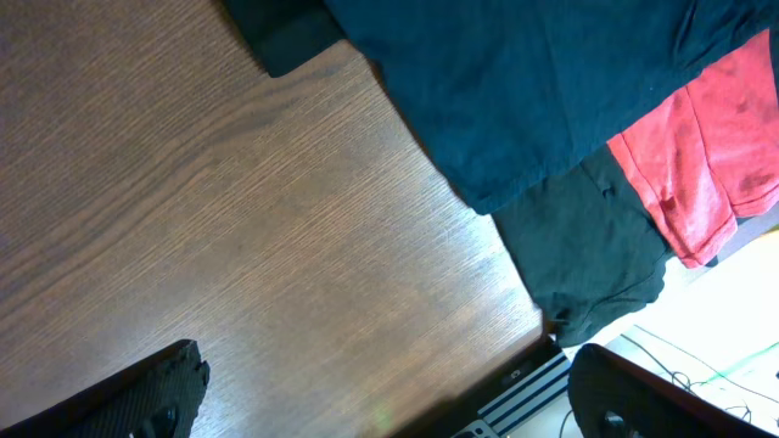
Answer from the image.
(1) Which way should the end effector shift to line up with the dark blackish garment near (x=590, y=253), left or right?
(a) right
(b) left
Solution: a
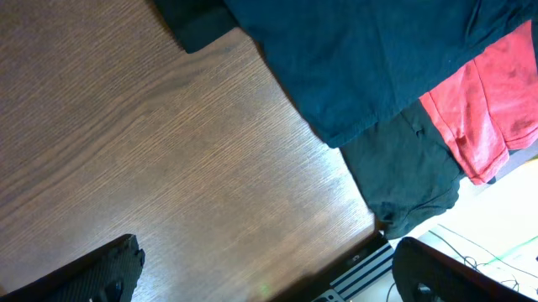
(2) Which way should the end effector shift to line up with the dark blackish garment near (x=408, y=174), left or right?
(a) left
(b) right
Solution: b
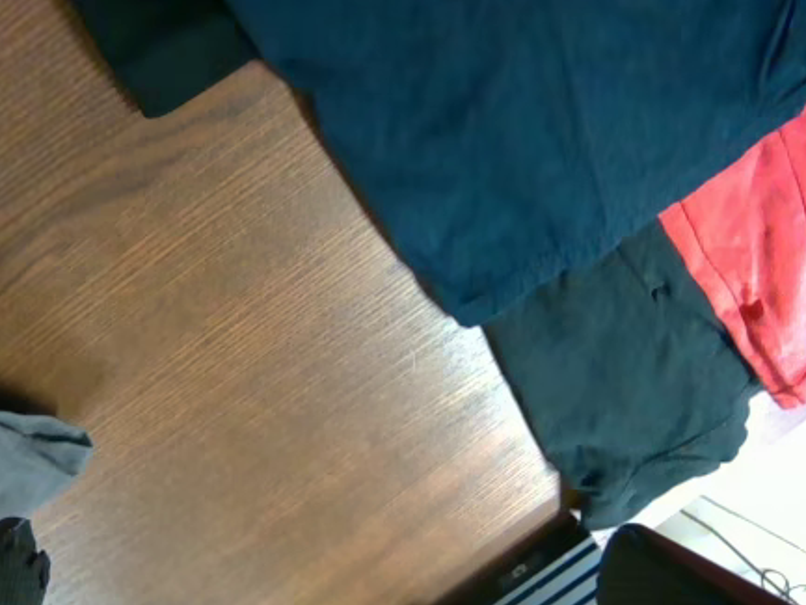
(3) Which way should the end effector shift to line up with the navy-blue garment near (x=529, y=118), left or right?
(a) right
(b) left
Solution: a
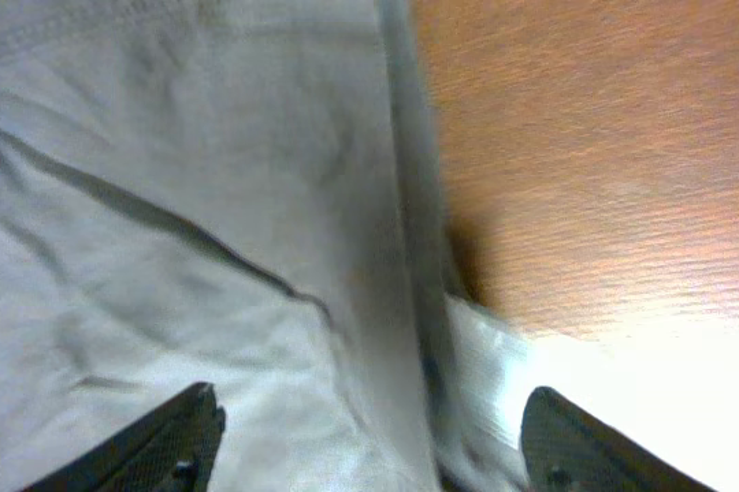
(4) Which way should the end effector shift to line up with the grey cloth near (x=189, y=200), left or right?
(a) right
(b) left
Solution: b
